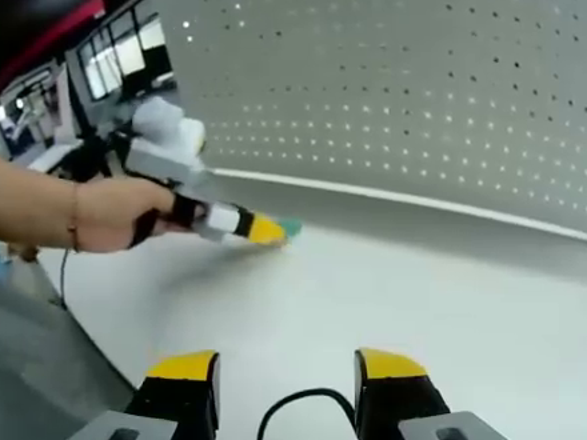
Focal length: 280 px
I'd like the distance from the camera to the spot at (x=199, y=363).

4 in

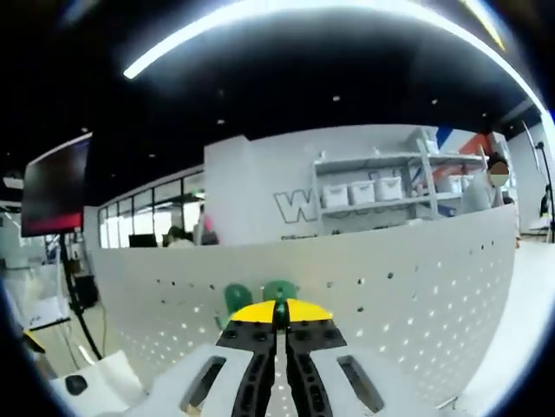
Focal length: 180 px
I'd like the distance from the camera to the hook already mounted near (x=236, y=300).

6 in

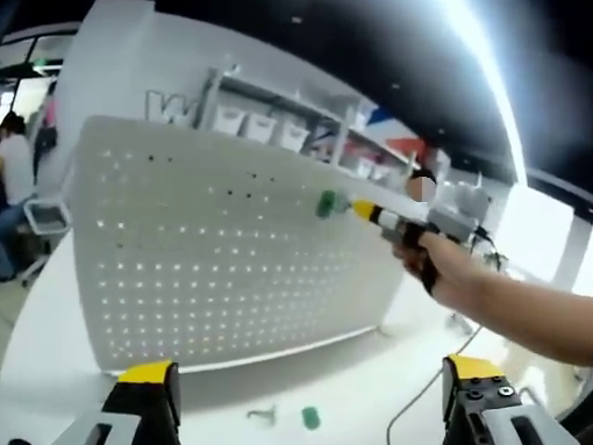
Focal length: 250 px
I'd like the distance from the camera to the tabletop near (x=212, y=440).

9 in

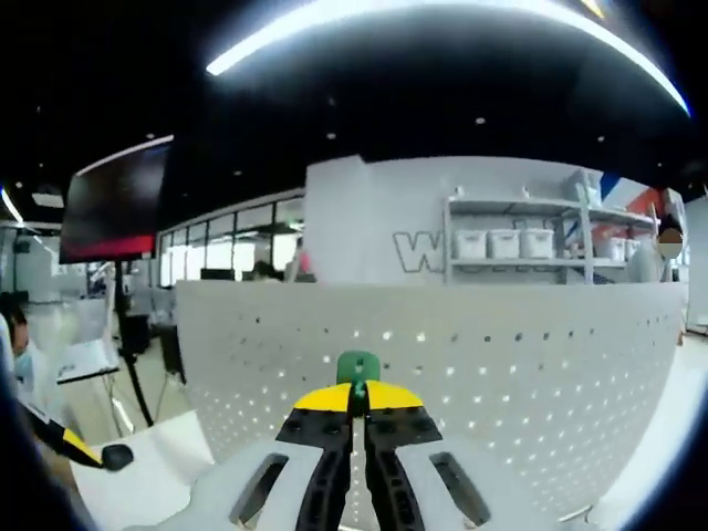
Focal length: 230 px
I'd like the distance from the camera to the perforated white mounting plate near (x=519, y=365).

5 in

